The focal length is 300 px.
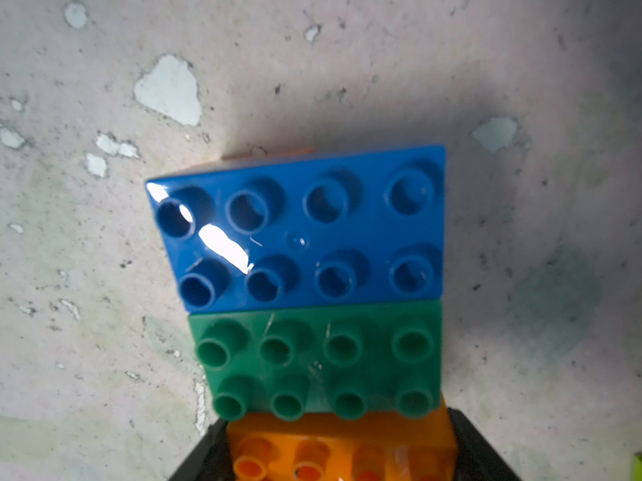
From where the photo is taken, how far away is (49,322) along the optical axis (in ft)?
0.446

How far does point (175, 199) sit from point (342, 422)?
0.221ft

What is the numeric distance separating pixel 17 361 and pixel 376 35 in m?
0.200

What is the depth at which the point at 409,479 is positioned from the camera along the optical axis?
7.8cm

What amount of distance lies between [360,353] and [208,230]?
0.043m

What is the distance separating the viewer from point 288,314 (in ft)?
0.237

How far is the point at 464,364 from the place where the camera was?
118 mm

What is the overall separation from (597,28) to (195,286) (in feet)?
0.403

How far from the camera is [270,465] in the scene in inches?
3.32

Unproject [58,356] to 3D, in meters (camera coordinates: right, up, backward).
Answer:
(-0.120, -0.049, -0.142)

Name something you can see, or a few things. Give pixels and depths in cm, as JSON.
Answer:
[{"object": "green brick", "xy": [316, 360], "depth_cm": 7.5}, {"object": "blue brick", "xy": [298, 229], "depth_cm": 6.7}, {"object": "orange brick", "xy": [339, 463], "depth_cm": 8.1}]

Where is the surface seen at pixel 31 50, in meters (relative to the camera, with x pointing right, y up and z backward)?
(-0.091, 0.056, -0.101)

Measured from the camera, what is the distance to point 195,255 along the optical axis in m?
0.072

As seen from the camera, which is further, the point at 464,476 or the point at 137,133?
the point at 137,133

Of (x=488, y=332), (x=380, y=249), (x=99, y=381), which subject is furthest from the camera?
(x=99, y=381)

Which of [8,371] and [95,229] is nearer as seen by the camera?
[95,229]

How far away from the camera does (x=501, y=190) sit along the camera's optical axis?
9.7 cm

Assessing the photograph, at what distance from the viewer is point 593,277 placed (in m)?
0.101
